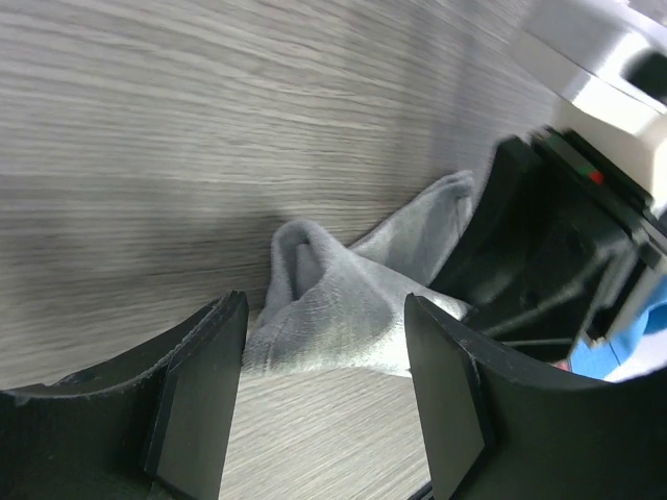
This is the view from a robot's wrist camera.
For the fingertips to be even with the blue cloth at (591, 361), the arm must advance 89 mm.
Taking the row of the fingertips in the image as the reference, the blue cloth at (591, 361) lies below it.
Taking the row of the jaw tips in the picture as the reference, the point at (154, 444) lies below it.
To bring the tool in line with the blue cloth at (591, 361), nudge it right.
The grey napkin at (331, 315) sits 158 mm from the camera.
